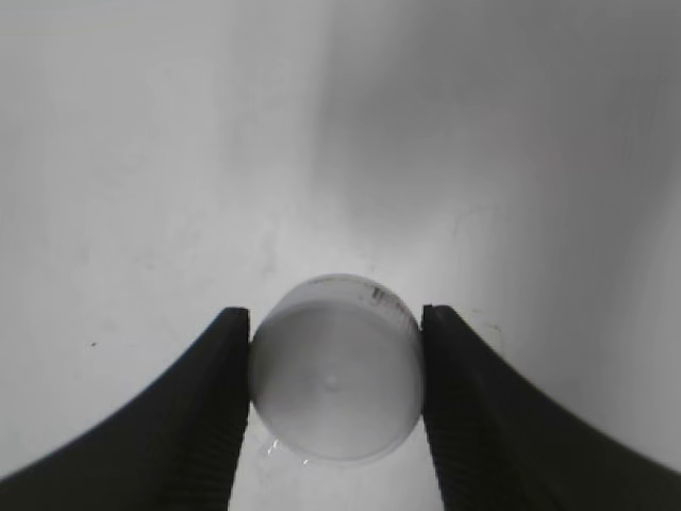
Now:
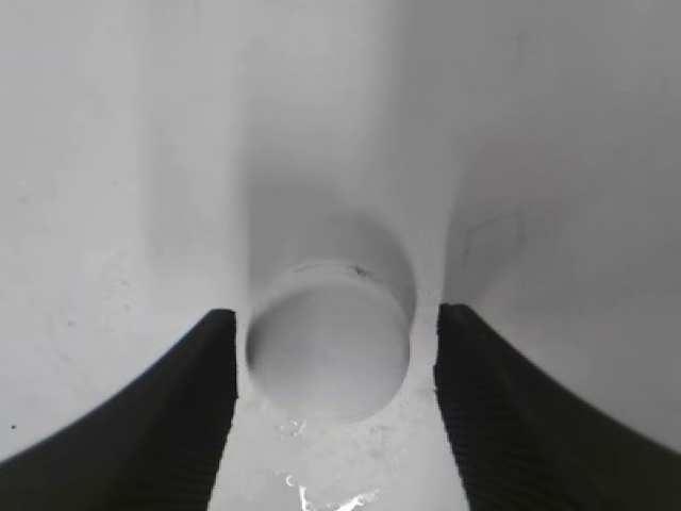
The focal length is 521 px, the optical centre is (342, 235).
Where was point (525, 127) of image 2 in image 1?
[492, 153]
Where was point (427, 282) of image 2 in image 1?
[414, 258]
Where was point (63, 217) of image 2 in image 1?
[142, 193]
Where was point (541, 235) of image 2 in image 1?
[498, 230]
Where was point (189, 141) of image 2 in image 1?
[246, 143]
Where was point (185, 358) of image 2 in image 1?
on the gripper
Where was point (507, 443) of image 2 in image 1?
on the gripper
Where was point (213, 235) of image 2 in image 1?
[258, 214]
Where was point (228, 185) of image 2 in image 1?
[272, 178]
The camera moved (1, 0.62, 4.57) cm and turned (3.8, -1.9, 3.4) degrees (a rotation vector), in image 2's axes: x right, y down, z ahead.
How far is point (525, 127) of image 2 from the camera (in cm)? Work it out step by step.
Same point in image 1: (492, 153)
Lens distortion: small
With the camera's turn undone = (492, 153) rotated by (-3.8, 1.9, -3.4) degrees = (505, 178)
Shift in y = 178 − 127 = 51 px
Pixels from centre = 178 − 235 = -57 px
Depth = (focal length × move down − pixels from centre × move ahead) / shift = (521 × 0.62 − (-57) × 4.57) / 51 = (323.02 − (-260.49)) / 51 = 583.51 / 51 = 11.4 cm
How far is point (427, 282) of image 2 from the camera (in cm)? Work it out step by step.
Same point in image 1: (414, 258)
Lens distortion: small
With the camera's turn undone = (414, 258) rotated by (-3.8, 1.9, -3.4) degrees = (434, 288)
Shift in x = 434 − 427 = 7 px, too small to triangulate
Estimated depth ≈ 12.7 cm
